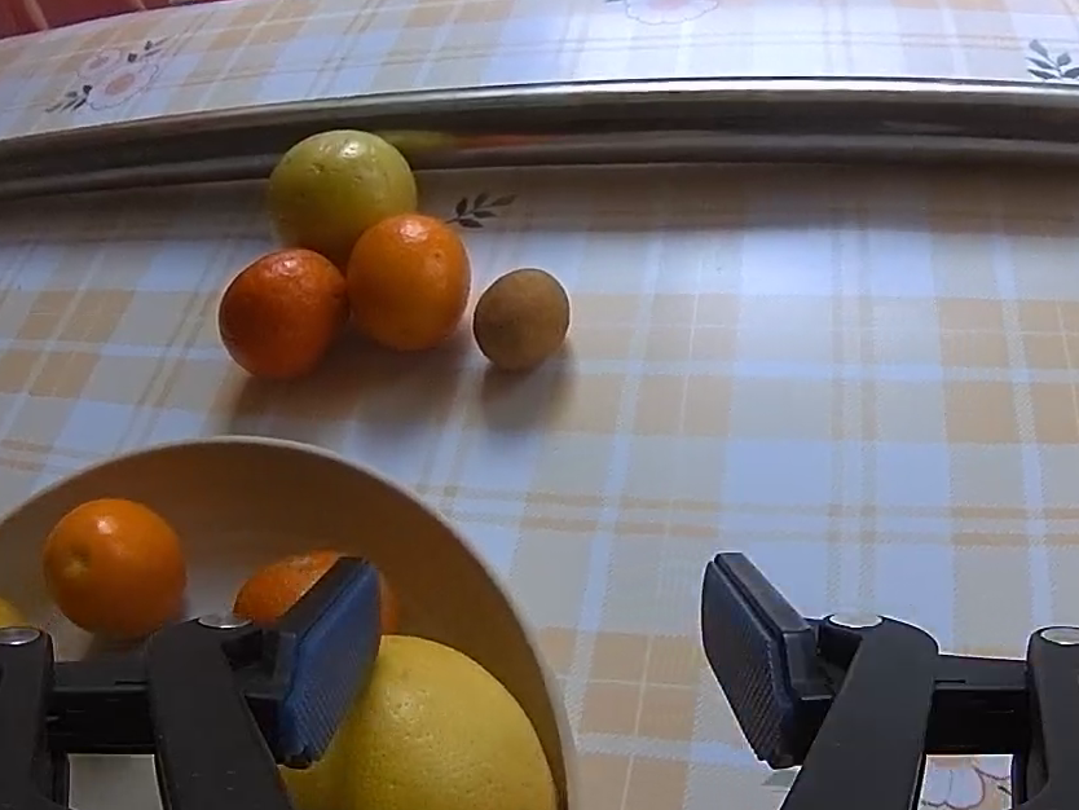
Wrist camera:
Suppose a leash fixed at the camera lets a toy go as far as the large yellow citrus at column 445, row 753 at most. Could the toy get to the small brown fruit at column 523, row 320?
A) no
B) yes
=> A) no
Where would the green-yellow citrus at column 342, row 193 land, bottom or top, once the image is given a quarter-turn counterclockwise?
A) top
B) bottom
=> B) bottom
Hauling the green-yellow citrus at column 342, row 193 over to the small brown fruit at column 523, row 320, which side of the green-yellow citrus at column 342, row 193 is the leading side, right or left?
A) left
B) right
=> B) right
